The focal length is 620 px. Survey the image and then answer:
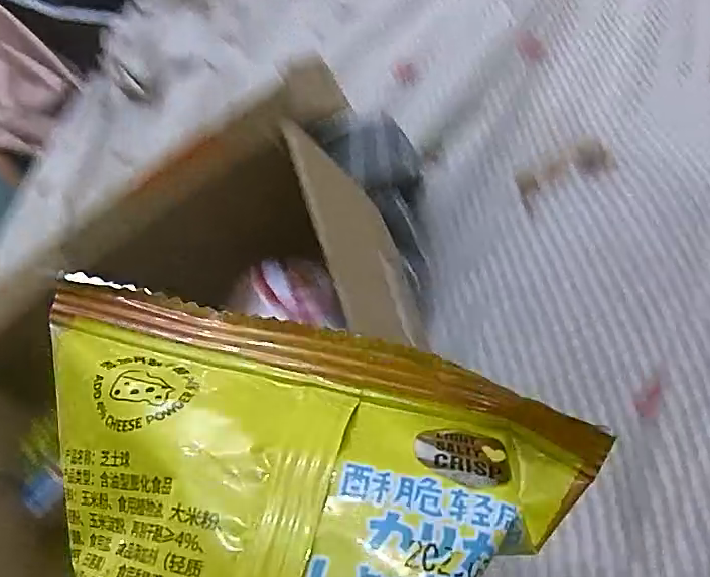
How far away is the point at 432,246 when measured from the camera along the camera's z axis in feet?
1.33

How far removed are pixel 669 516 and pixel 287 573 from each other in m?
0.20

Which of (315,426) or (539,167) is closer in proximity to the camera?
(315,426)

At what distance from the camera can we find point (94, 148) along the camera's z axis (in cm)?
86.8

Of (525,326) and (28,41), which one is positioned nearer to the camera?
(525,326)

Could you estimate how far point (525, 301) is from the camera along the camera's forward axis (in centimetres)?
33.4

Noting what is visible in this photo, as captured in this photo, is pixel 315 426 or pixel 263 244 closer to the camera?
pixel 315 426

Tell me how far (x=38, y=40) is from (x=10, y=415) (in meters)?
1.07

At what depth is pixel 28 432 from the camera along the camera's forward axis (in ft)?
1.28

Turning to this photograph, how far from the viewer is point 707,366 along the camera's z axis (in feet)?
0.80

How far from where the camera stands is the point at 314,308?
0.27 m

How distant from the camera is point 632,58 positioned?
388mm

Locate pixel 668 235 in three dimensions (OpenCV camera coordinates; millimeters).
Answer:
(167, -35, 300)

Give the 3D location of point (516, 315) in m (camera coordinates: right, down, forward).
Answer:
(0.088, 0.012, 0.331)

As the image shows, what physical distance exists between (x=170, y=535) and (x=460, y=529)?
4.0cm

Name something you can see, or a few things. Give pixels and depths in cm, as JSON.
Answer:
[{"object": "yellow cheese crisp bag", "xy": [274, 547], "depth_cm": 7.6}]

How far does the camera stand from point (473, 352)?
33.3 cm

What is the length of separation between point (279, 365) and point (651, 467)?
207mm
